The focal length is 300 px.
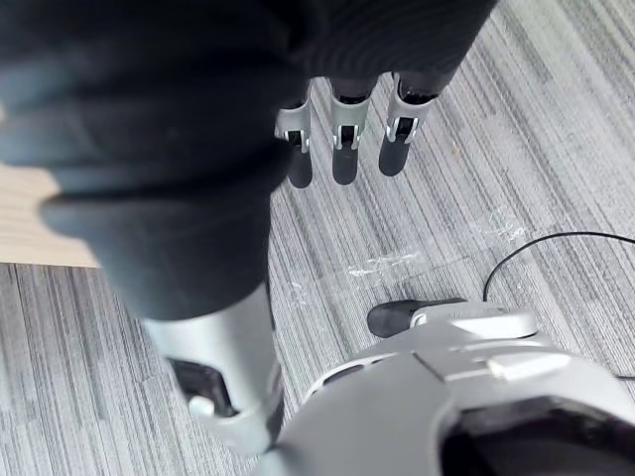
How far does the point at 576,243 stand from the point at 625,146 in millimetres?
183

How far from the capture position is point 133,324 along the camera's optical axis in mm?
728

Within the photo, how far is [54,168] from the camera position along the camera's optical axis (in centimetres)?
4.3

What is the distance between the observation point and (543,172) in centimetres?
52.5

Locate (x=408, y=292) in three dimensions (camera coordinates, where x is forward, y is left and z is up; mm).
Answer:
(568, -188, -81)

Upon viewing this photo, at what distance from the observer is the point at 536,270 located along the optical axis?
51.8 centimetres

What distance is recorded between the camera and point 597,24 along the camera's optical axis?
51.6cm

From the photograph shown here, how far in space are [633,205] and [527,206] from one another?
0.158 m

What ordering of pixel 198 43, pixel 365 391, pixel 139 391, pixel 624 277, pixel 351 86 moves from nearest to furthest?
pixel 198 43 < pixel 365 391 < pixel 351 86 < pixel 624 277 < pixel 139 391

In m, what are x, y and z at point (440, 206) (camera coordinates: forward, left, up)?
(0.566, -0.248, 0.080)

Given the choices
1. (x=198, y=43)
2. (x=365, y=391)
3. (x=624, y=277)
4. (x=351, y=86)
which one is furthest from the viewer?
(x=624, y=277)

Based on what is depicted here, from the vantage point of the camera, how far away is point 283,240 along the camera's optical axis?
0.643m

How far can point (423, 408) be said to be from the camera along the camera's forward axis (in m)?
0.074

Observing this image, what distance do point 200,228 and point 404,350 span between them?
90 mm

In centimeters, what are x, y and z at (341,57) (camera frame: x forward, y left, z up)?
(6.5, -0.7, 4.1)

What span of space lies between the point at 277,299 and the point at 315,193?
0.238 m

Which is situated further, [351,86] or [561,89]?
[561,89]

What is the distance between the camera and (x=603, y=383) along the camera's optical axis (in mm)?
92

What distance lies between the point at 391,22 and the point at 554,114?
656 mm

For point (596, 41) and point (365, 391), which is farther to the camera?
point (596, 41)

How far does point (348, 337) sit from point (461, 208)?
0.324 meters

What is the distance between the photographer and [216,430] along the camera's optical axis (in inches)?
2.96

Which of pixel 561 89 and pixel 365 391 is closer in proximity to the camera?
pixel 365 391
